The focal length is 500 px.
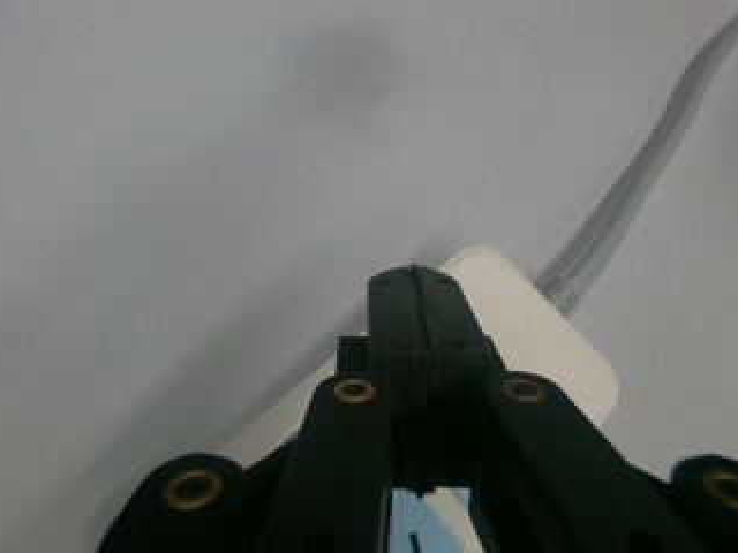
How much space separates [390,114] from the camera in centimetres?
22.2

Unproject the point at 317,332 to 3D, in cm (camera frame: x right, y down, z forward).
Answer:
(-1.9, 2.1, 18.2)

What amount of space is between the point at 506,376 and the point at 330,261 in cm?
12.4

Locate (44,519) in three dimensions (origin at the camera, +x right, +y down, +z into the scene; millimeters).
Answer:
(-100, 75, 150)

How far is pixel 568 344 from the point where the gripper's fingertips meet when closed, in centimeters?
7.7

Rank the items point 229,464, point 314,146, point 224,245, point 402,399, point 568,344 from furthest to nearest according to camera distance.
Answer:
point 314,146
point 224,245
point 568,344
point 402,399
point 229,464

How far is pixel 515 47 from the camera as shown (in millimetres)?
247

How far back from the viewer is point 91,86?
0.206 metres

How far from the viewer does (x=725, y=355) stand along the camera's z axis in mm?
202

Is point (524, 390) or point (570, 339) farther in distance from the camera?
point (570, 339)

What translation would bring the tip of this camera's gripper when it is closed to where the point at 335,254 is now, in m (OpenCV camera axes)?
(-0.022, -0.015, 0.082)

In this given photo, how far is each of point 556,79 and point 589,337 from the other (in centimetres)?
12.9

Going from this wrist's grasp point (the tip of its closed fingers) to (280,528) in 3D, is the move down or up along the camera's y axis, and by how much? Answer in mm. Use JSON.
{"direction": "down", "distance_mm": 18}

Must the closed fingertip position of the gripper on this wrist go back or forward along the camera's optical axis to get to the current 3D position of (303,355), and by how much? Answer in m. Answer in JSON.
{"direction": "forward", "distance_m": 0.066}

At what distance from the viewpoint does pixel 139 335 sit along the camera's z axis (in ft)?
0.569

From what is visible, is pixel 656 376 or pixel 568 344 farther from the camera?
pixel 656 376

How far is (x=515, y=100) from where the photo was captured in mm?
235

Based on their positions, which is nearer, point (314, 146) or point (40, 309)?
point (40, 309)

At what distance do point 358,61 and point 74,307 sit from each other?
15.9 cm

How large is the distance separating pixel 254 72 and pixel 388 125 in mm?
64

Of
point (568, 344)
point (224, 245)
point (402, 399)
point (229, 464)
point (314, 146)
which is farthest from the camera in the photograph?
point (314, 146)

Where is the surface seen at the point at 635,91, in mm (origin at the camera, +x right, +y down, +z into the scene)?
(132, -92, 247)

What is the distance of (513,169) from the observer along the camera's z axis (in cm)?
22.1

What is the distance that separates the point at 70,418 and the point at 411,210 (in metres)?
0.144

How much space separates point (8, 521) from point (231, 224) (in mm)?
119

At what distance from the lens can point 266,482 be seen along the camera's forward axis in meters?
0.062

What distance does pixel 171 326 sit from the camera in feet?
0.578
